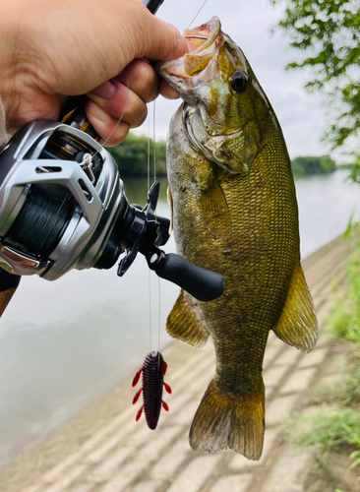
Need depth of the point at <79, 146> from the camera.
(A) 14.9 cm
(B) 27.8 cm
(C) 4.3 cm
(D) 8.0 cm
Answer:
(B) 27.8 cm
When you look at this picture and think about how far things are from the camera, which would you say is nearer, the point at <67, 36> or the soft plastic lure seen at <151, 388>?
(A) the soft plastic lure seen at <151, 388>
(B) the point at <67, 36>
Answer:
(B) the point at <67, 36>
how far away is the point at <209, 334> from the camera in this shot
(A) 14.1 cm
(B) 8.4 cm
(C) 39.5 cm
(D) 23.6 cm
Answer:
(C) 39.5 cm
Guess how far the point at <245, 118> is from the lens.
(A) 34.6 cm
(B) 22.9 cm
Answer:
(A) 34.6 cm
